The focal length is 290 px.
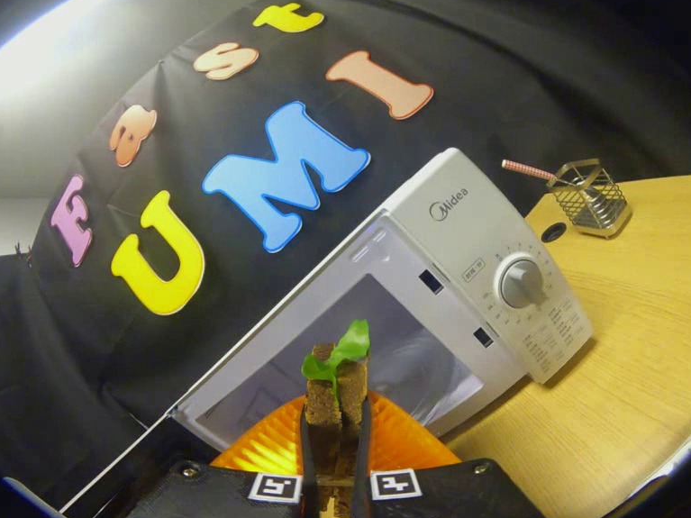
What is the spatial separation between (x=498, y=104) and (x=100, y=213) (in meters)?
1.174

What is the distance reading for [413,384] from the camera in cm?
30.8

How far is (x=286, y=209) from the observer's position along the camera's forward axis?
0.650m

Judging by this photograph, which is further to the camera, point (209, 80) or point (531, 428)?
point (209, 80)

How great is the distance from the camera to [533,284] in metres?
0.188

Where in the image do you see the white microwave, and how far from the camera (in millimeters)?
[472, 223], 189 millimeters

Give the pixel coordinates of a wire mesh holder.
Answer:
(591,199)

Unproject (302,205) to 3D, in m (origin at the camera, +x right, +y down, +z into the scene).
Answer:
(-0.096, -0.137, 0.647)

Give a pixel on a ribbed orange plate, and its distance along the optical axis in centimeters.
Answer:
[260, 453], 7.3 centimeters

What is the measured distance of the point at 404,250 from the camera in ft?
0.702

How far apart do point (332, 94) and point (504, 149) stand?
43.3 cm

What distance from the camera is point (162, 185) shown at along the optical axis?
0.671 m

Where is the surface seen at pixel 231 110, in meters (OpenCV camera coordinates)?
(-0.296, -0.459, 0.648)

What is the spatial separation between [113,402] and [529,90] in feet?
5.331

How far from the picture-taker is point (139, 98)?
67.1 cm

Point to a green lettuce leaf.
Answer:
(348, 345)

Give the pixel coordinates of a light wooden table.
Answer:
(652, 331)

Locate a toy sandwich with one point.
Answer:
[337, 381]

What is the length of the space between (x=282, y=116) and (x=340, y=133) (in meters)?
0.158

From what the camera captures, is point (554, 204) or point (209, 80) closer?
point (554, 204)

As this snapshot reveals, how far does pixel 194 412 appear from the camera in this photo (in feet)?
0.765

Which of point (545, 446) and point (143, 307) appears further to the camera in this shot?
point (143, 307)

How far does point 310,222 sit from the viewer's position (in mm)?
648
